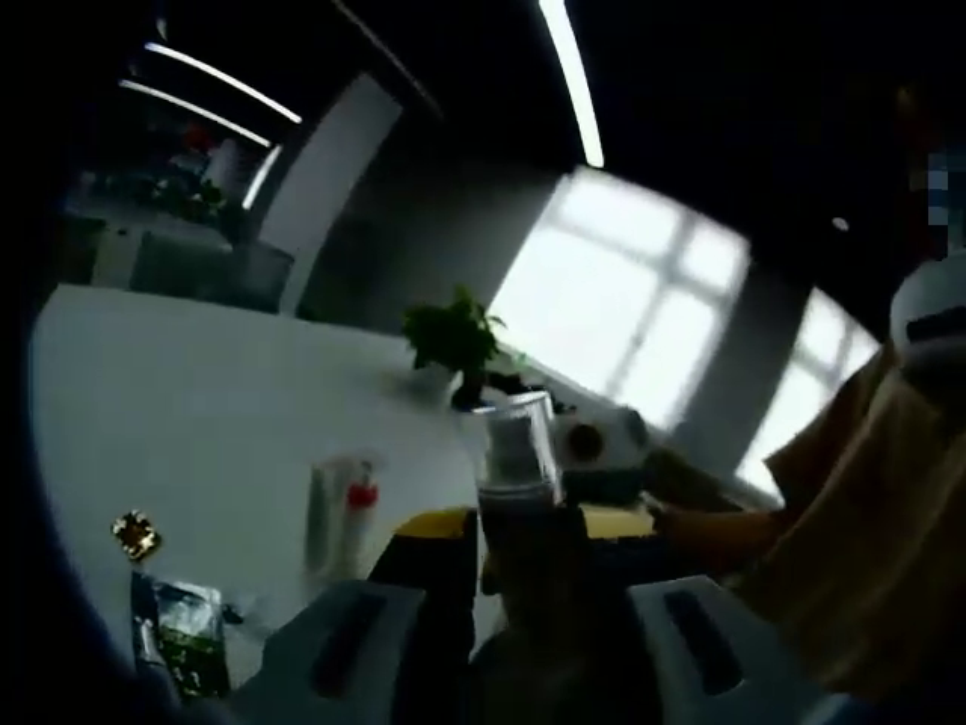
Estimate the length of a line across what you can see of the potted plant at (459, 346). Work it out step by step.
Real size ≈ 34.3 cm
Edges: (417, 305), (485, 371)
Size in pixels = √((485 − 417)² + (371 − 305)²) = 95 px
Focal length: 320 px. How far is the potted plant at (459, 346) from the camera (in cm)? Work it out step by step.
Depth = focal length × real size / size in pixels = 320 × 34.3 / 95 = 115.5 cm
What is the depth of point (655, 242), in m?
2.19
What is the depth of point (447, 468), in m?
0.70
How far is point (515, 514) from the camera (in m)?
0.10
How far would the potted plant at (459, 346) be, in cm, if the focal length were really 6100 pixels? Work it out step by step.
Depth = focal length × real size / size in pixels = 6100 × 34.3 / 95 = 2202.4 cm
